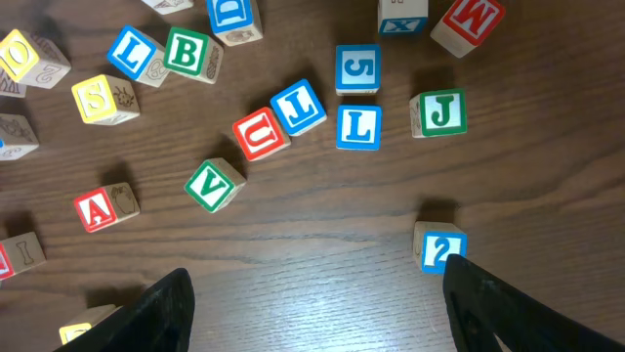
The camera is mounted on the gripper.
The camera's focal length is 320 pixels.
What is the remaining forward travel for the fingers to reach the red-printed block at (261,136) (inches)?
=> Along where the gripper points, the separation between its tips and the red-printed block at (261,136) is 5.7 in.
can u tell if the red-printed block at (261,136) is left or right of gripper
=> In the photo, the red-printed block at (261,136) is found to the left of the gripper.
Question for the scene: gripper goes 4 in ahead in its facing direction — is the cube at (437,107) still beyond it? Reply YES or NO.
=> YES
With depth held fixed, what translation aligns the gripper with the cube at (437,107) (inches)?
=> Before approaching the cube at (437,107), the arm must first move 3.3 in to the right and 1.0 in up.
